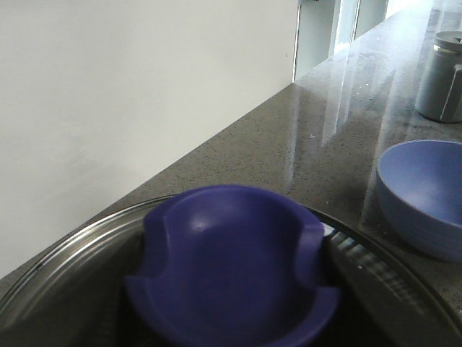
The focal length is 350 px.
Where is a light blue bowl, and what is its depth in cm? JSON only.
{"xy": [419, 173], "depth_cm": 38.9}
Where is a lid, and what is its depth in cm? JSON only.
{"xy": [448, 40], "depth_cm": 55.4}
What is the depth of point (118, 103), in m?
0.384
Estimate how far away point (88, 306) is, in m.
0.087
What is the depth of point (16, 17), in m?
0.282
